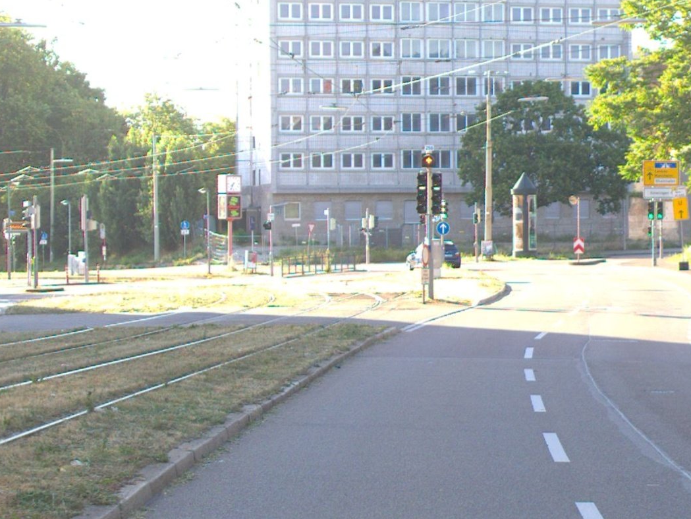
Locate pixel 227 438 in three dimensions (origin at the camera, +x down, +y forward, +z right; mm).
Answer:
(1477, 18743, -978)

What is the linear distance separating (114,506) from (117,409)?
8.40m

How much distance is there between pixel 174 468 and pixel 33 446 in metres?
1.49

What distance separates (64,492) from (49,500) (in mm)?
696

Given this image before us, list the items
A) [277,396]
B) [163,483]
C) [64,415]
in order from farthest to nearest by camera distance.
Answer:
[277,396]
[64,415]
[163,483]

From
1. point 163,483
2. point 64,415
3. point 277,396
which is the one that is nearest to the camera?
point 163,483

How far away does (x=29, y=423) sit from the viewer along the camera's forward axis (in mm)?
18473

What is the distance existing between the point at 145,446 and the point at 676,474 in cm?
405

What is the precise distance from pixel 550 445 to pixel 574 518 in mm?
5876

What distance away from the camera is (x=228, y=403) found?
22.4 meters

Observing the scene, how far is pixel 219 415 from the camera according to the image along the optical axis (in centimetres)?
2059

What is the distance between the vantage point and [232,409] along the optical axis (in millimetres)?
21615

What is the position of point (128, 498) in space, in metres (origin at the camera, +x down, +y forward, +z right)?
(1.43, 13.62, -1.30)

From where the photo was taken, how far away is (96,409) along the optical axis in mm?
20755

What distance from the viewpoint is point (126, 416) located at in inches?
776

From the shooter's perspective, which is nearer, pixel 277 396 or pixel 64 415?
pixel 64 415

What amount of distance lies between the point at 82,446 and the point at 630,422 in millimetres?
7894

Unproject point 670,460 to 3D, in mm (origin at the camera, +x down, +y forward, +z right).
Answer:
(1643, 18490, 2681)

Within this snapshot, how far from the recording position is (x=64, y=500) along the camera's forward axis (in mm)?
12959

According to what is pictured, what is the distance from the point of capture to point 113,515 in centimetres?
1293

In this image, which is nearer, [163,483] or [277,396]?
[163,483]

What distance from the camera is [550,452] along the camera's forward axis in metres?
19.0
